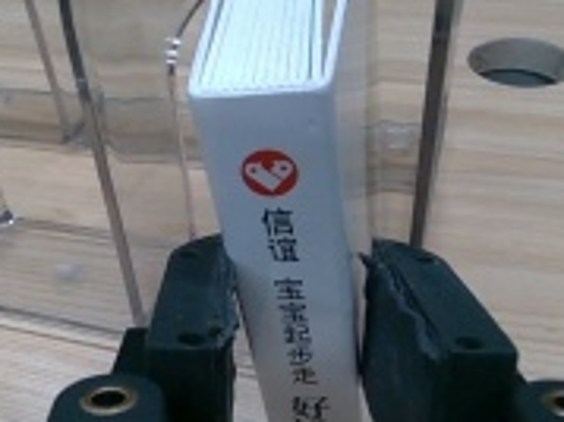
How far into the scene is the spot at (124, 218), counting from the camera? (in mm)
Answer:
Roughly 183 mm
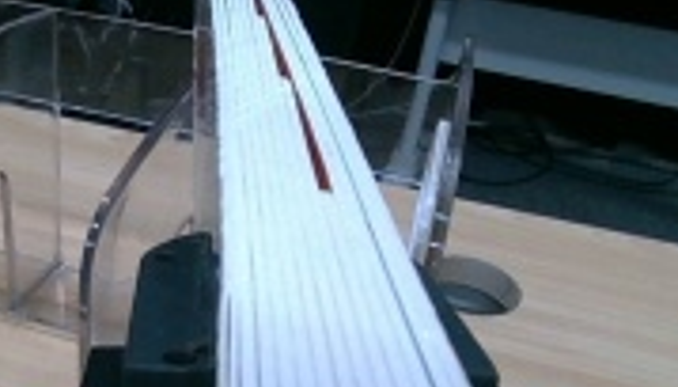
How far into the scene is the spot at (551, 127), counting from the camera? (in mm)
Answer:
Roughly 2143 mm
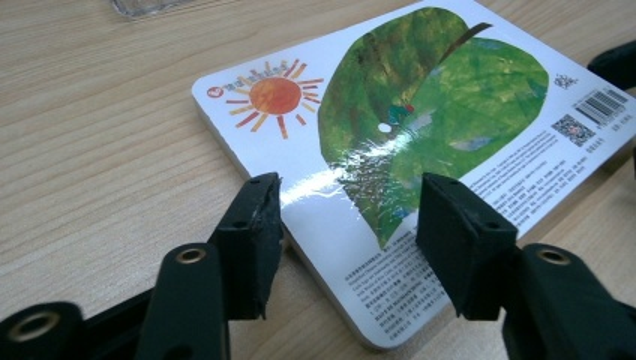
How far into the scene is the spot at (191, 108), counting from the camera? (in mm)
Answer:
Roughly 147 mm
